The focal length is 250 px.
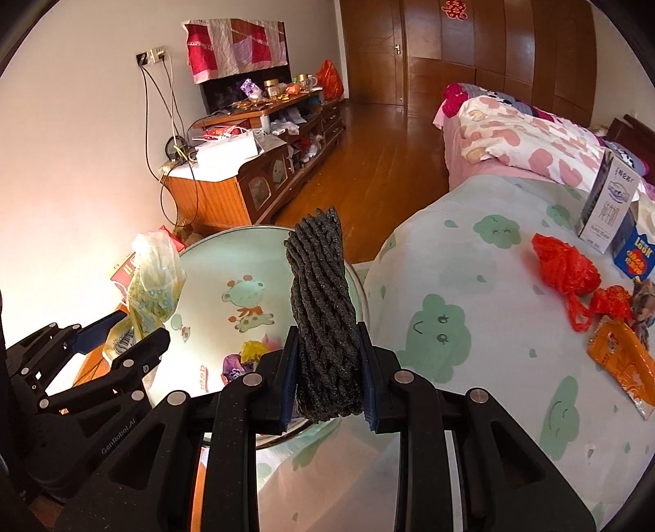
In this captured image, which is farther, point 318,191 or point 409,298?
point 318,191

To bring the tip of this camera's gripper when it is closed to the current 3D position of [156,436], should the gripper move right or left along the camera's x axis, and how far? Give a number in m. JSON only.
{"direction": "left", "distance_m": 0.048}

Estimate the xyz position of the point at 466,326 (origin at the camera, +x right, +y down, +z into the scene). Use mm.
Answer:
(97, 40, 151)

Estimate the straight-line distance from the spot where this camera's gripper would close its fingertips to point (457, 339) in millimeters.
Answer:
89

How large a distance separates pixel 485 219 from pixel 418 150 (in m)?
1.977

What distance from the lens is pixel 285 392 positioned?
0.073 metres

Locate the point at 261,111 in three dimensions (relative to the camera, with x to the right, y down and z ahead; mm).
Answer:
(-285, -720, 974)

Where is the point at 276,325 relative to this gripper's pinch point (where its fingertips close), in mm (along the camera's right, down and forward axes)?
(-75, 51, 251)

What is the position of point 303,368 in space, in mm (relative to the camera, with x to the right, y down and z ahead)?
(-8, 40, 95)

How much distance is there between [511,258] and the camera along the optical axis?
187 millimetres

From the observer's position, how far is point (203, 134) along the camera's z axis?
1.109m

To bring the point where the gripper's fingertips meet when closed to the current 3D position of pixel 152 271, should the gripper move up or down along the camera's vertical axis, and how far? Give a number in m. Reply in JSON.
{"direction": "up", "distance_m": 0.034}

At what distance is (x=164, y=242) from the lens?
18.9cm

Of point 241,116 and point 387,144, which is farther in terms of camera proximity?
point 387,144

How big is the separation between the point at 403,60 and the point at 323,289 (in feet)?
12.666

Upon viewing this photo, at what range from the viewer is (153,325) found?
0.162m

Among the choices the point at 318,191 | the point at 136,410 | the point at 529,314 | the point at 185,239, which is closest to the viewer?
the point at 136,410

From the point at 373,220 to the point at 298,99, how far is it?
2.539 feet

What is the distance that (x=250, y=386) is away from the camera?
0.071m

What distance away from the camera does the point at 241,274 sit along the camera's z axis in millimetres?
308

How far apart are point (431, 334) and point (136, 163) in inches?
49.83

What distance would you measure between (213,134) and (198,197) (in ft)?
1.208

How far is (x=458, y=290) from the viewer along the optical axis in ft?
0.562

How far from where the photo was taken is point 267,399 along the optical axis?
0.069 m

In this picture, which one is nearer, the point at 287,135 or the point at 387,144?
the point at 287,135

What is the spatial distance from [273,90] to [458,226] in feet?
4.623

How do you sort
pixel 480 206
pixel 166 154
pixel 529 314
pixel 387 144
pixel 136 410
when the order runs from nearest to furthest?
pixel 136 410 < pixel 529 314 < pixel 480 206 < pixel 166 154 < pixel 387 144
